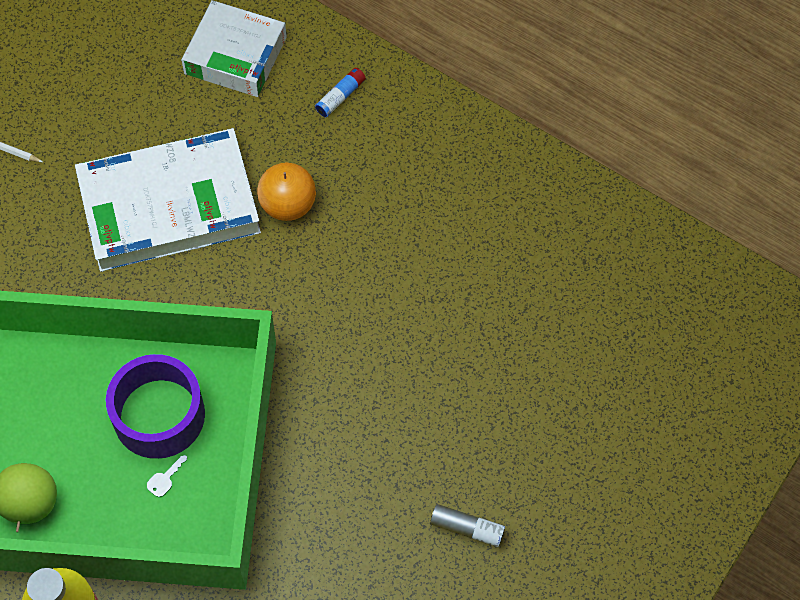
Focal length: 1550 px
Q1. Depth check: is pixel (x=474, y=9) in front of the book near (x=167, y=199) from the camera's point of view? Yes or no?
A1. no

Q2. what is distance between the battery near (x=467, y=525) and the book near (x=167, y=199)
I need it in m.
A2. 0.47 meters

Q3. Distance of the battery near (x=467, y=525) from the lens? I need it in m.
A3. 1.49 meters

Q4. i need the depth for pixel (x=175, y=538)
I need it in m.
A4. 1.50 meters

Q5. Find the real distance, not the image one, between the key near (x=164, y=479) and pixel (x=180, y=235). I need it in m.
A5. 0.26 meters

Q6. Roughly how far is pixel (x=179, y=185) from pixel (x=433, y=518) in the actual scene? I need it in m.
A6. 0.45 meters

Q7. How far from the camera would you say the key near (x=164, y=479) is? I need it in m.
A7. 1.52 meters

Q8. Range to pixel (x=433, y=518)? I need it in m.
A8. 1.49 meters

